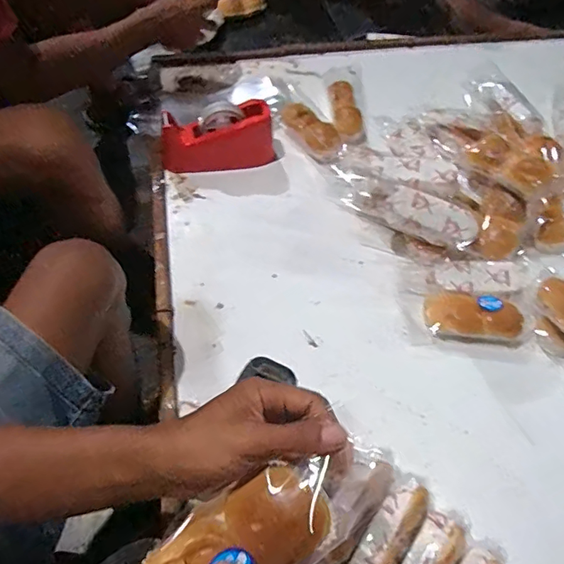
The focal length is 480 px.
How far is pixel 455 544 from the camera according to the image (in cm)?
52.5

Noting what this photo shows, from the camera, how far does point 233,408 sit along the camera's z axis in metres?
0.336

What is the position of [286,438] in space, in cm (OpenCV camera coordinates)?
(0.3, 10.6, 32.3)

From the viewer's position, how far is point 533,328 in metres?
0.723

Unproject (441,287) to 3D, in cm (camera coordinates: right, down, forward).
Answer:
(24.5, 0.9, 73.4)

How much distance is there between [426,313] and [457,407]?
0.472 feet

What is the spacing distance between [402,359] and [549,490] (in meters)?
0.241

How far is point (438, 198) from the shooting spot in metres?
0.734

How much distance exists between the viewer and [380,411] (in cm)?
65.5

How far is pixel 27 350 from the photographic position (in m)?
0.458

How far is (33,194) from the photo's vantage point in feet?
1.911

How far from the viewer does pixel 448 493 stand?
1.948 ft

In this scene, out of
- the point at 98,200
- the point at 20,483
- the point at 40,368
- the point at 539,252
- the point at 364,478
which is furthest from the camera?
the point at 539,252

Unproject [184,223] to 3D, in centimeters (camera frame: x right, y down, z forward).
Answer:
(-16.7, -10.0, 81.8)

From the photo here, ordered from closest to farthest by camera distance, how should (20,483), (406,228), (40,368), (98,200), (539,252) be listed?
(20,483)
(40,368)
(98,200)
(406,228)
(539,252)

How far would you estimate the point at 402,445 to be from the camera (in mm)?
627

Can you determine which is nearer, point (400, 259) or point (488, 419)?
point (488, 419)

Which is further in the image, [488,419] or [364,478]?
[488,419]

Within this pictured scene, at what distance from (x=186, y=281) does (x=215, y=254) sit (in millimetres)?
72

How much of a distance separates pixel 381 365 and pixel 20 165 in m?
0.533

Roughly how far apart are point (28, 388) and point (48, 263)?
127mm

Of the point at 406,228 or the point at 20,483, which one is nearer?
the point at 20,483

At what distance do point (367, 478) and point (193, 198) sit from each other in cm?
54.6
